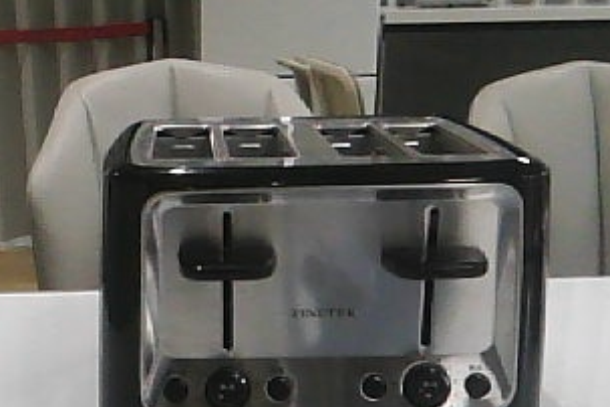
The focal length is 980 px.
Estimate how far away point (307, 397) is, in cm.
57.7
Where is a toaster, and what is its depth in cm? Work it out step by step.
Pixel: (323, 283)
Opposite edges: (101, 283), (542, 283)
Apparent size = 542 - 101 = 441 px
Real size: about 25.3 cm
Depth = focal length * real size / apparent size = 980 * 25.3 / 441 = 56.2 cm
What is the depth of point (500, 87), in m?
1.454
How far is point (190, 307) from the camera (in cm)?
56.6
